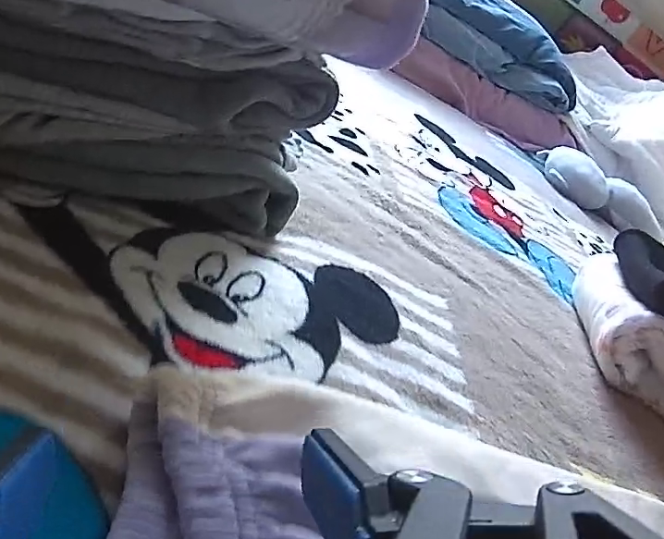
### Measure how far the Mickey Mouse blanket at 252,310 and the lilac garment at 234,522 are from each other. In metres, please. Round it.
0.14

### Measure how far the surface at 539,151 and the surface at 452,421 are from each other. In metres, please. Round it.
0.87

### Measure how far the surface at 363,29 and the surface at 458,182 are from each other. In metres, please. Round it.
0.44

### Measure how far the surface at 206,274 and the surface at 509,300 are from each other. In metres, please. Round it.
0.27

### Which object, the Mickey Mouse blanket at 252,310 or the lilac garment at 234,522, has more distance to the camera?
Mickey Mouse blanket

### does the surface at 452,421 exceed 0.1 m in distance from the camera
Yes

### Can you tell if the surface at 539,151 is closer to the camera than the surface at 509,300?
No

